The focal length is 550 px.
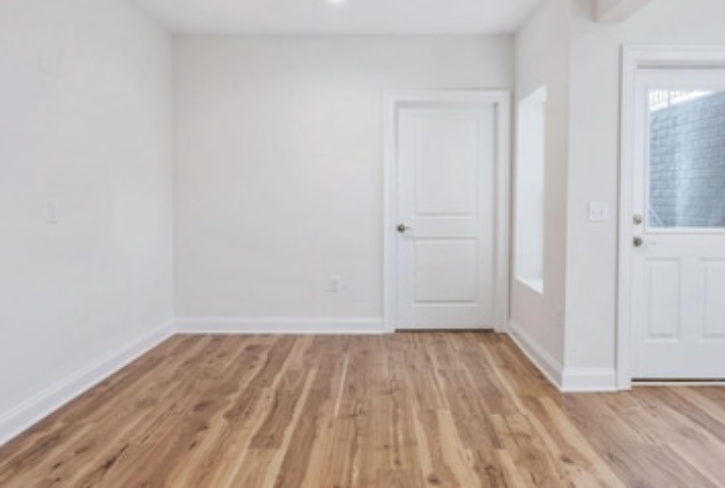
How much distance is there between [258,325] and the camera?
15.8 feet

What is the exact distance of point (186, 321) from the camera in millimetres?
4811

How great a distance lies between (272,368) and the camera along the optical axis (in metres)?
3.90

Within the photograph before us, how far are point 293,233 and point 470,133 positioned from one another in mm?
1773

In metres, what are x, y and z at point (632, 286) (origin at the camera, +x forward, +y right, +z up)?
(3.48, 1.66, -0.24)

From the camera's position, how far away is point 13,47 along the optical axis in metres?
2.53

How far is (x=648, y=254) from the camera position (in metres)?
3.56

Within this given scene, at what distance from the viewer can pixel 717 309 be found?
11.8ft

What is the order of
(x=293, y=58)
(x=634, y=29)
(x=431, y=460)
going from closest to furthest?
(x=431, y=460)
(x=634, y=29)
(x=293, y=58)

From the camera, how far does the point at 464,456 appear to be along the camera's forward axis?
8.71 feet

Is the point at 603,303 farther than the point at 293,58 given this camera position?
No

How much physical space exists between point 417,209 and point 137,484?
307 cm

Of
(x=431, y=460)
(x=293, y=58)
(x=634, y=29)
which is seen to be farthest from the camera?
(x=293, y=58)

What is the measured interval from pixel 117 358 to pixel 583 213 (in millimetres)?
3195

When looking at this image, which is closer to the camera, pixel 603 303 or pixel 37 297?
pixel 37 297

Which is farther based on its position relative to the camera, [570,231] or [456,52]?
[456,52]

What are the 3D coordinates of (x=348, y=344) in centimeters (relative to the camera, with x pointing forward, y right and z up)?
(454, -12, -77)

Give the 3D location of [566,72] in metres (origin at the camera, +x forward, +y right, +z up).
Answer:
(3.32, 1.27, 1.08)

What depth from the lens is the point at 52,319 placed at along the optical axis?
3057 millimetres

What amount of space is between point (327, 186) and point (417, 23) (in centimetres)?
155

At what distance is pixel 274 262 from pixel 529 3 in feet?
9.51

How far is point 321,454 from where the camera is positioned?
2.66 m

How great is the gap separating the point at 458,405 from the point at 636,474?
0.97 m
